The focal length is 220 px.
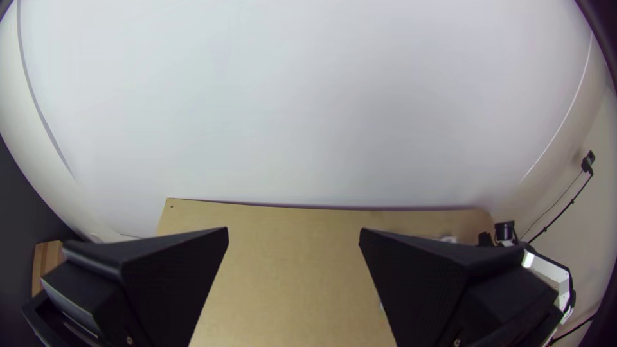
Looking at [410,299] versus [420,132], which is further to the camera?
[420,132]

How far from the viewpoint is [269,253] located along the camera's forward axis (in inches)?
19.28

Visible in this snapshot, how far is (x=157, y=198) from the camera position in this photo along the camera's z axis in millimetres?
543

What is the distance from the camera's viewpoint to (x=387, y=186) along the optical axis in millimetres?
564

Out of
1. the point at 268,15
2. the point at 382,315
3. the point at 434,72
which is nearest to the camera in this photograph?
the point at 268,15

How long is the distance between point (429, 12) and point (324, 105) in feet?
0.840

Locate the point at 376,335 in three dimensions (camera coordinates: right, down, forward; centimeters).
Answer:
(18.5, 35.8, 37.9)

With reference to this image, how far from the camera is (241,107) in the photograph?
0.365 metres

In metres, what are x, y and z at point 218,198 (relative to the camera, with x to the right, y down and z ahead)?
(-0.200, 0.059, 0.559)

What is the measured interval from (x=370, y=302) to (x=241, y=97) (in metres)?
0.508

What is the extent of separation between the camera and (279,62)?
308mm

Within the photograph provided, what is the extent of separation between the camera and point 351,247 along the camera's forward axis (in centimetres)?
52.9

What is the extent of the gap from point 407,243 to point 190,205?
0.565 m

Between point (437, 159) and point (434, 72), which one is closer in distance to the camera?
point (434, 72)

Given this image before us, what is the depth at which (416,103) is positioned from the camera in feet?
1.215

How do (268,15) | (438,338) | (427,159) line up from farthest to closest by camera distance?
(427,159) → (268,15) → (438,338)

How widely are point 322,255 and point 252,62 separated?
17.13 inches

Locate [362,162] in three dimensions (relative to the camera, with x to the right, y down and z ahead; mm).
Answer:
(155, -30, 490)

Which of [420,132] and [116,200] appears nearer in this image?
[420,132]

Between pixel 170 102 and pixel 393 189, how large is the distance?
22.57 inches

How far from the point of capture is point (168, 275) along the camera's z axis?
0.184ft

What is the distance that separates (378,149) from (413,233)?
30.7cm

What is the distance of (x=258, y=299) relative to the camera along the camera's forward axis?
0.414 metres
